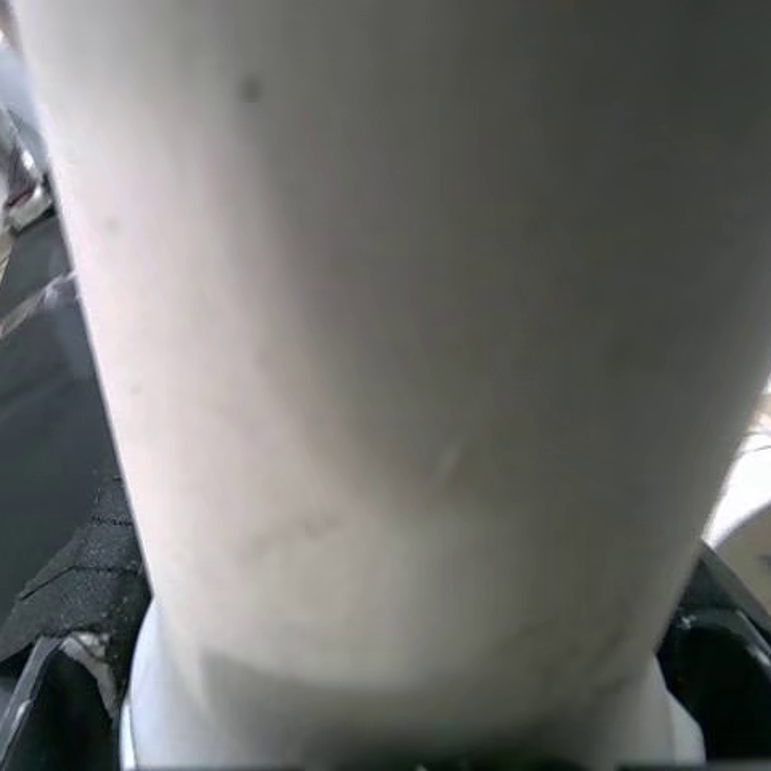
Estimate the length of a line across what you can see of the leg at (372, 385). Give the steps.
Physical size ~ 5.6 cm
Edges: (101, 385), (765, 385)
Size in the image = 765 - 101 = 664 px
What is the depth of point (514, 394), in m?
0.045
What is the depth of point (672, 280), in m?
0.042
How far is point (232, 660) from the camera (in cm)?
6.1
